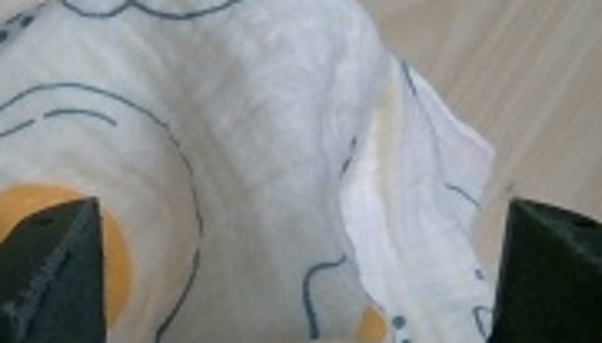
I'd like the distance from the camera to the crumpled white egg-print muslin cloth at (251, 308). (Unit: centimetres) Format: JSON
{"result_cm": 12.3}
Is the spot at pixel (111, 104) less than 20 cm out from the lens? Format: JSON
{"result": true}
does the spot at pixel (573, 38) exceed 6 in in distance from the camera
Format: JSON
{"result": true}
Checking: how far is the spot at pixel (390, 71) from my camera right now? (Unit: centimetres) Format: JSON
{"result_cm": 17.8}
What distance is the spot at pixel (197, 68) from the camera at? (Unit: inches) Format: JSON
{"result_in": 5.5}
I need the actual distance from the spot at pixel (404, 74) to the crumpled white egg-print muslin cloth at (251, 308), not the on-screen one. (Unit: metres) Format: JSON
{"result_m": 0.086}
